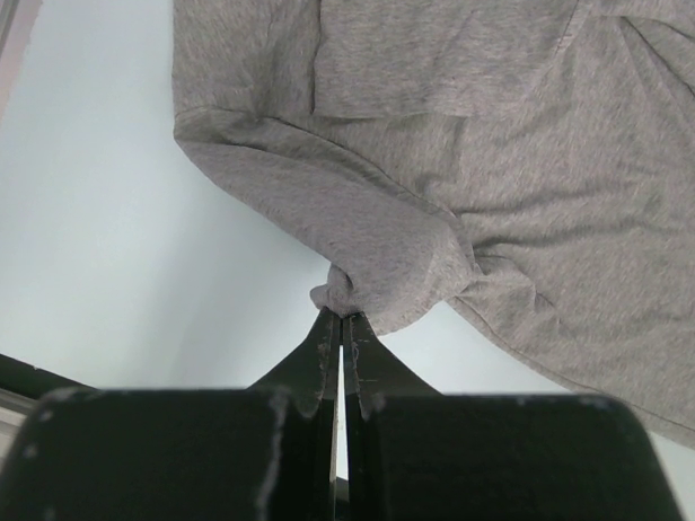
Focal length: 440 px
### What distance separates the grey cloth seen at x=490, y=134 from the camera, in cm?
31.6cm

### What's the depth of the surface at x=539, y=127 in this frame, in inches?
12.6in

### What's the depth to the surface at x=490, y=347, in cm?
36.0cm

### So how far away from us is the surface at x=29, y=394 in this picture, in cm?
33.2cm

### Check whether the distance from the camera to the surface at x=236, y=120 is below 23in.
Yep

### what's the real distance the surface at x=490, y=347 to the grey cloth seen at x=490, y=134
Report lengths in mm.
169mm

